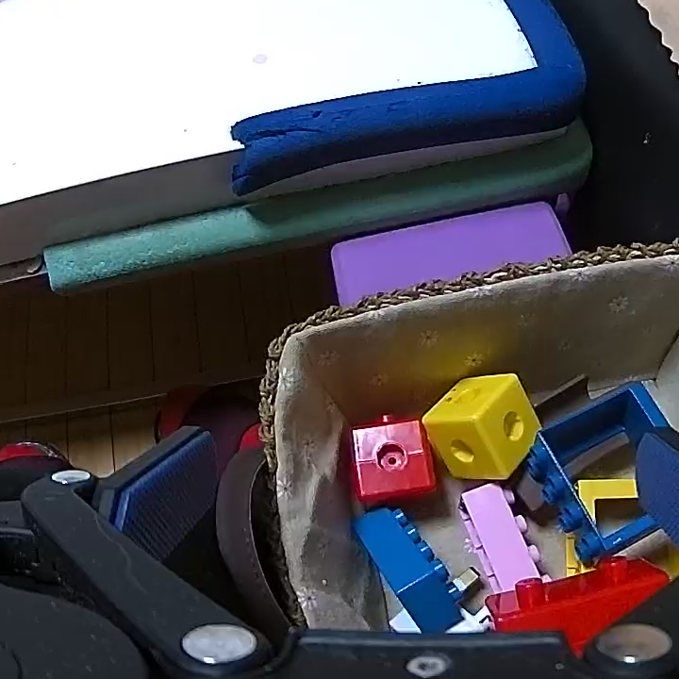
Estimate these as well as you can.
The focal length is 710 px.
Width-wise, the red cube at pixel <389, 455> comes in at 3.6 centimeters.
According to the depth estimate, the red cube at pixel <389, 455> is 31.7 centimeters from the camera.
